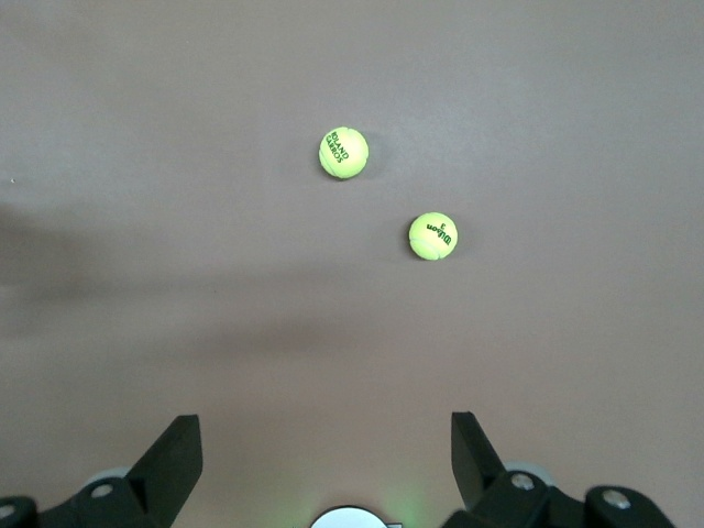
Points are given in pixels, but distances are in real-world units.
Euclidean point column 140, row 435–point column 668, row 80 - 97.4 cm.
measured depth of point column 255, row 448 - 69.7 cm.
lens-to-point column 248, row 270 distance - 64.9 cm.
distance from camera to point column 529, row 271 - 65.0 cm.
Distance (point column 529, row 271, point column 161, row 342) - 58.4 cm.
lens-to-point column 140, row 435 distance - 69.4 cm.
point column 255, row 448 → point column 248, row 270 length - 29.8 cm.
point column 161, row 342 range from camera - 66.8 cm.
